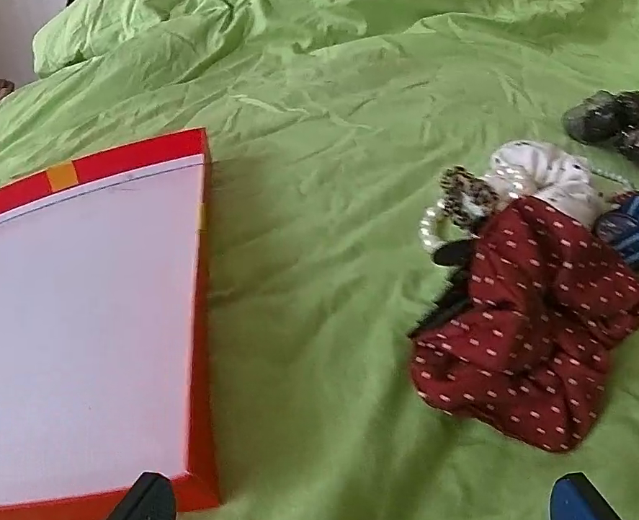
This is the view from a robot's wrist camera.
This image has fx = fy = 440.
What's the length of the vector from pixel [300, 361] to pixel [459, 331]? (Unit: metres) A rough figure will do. 0.07 m
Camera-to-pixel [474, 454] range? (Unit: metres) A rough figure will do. 0.14 m
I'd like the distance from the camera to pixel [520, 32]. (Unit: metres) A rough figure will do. 0.45 m
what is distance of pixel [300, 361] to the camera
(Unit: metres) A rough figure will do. 0.18 m
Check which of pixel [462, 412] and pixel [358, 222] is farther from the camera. pixel [358, 222]
